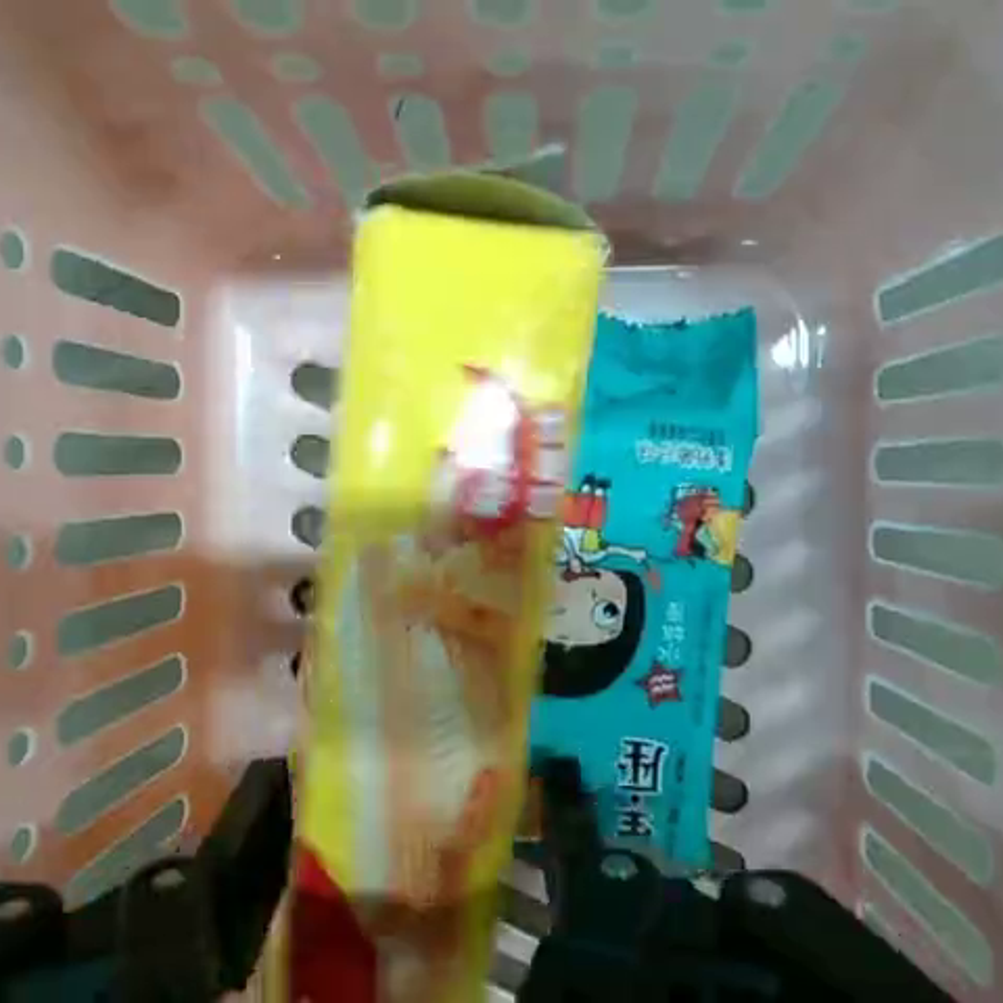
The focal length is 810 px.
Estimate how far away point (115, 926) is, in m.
0.098
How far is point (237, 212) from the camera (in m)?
0.180
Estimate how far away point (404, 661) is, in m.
0.107
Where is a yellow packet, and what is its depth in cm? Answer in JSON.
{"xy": [446, 567], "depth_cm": 10.6}
